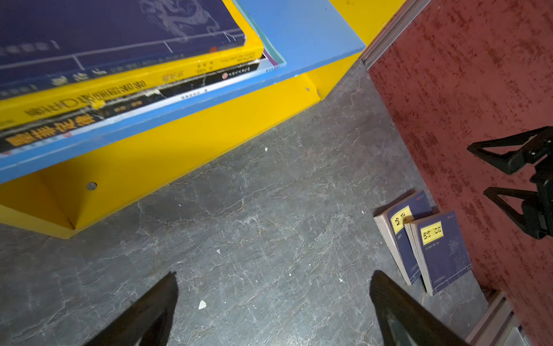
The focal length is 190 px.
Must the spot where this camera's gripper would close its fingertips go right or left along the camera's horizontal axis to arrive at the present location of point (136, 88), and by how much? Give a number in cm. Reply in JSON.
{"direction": "left", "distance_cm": 9.3}

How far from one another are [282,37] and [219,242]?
278 millimetres

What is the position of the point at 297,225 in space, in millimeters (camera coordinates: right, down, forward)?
(40, 85, 331)

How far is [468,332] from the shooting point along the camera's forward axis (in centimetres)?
39.4

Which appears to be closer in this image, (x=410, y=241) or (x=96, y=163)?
(x=96, y=163)

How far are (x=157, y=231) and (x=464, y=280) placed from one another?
64.3 centimetres

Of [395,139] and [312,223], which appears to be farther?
[395,139]

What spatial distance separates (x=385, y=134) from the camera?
1.785 ft

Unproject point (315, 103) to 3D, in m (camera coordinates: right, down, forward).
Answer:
(0.099, -0.153, 0.469)

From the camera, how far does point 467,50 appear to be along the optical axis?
1.597 ft

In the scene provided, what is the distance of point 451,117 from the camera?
1.739 ft

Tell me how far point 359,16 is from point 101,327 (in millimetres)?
551

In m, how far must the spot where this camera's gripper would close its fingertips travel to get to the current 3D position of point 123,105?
0.145

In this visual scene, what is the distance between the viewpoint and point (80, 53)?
0.108 metres

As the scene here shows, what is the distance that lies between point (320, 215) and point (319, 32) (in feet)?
0.944

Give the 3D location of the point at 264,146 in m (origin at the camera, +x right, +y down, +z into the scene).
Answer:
(-0.019, -0.044, 0.365)

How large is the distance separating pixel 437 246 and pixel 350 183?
232 mm

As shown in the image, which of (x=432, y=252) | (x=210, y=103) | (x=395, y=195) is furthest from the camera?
(x=395, y=195)

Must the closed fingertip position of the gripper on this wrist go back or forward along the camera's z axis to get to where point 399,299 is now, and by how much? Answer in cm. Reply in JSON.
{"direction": "back", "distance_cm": 2.0}

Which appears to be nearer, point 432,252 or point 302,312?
point 302,312

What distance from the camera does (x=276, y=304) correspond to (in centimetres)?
27.2

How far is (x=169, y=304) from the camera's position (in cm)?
8.7

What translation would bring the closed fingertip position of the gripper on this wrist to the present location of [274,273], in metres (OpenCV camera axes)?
(0.001, 0.089, 0.192)

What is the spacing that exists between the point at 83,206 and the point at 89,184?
25 mm

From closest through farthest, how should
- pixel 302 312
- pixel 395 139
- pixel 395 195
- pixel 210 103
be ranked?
pixel 210 103
pixel 302 312
pixel 395 195
pixel 395 139

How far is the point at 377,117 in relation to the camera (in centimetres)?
56.2

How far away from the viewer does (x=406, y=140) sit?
640mm
